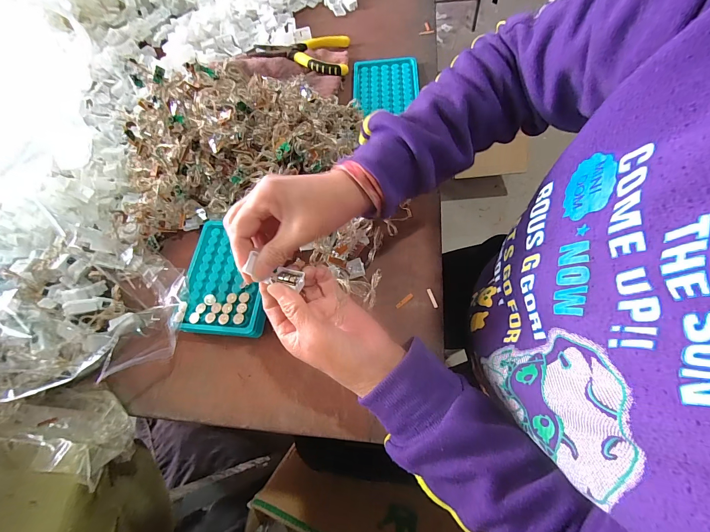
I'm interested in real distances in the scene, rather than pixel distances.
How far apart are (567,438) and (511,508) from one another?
0.217 feet

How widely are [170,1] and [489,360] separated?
864 millimetres

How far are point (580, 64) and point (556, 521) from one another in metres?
0.32

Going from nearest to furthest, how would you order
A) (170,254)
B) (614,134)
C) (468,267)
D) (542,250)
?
1. (614,134)
2. (542,250)
3. (170,254)
4. (468,267)

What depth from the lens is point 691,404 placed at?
13.5 cm

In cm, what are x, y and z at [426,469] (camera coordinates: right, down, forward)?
(5.5, 15.6, 24.5)

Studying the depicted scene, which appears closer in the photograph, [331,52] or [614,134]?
[614,134]

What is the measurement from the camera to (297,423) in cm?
30.5

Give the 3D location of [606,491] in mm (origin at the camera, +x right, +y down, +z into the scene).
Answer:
(140, 126, 177)

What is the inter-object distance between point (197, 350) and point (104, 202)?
0.26 metres

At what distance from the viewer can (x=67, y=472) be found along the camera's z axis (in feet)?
0.90

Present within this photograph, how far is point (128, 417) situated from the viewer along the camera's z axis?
33.2cm

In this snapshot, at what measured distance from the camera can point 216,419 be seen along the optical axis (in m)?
0.32

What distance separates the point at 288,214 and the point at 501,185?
46.57 inches

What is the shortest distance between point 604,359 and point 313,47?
57.5 centimetres

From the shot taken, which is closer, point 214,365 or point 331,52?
point 214,365

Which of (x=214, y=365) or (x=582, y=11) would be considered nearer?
(x=582, y=11)

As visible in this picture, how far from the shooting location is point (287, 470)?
0.53 m

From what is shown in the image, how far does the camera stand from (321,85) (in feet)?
1.61

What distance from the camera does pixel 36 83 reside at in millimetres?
531

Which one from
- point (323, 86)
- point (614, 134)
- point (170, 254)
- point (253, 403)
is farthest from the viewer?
point (323, 86)

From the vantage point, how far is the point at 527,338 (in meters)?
0.26

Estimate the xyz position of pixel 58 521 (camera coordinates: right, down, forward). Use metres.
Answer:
(-0.251, 0.217, 0.270)
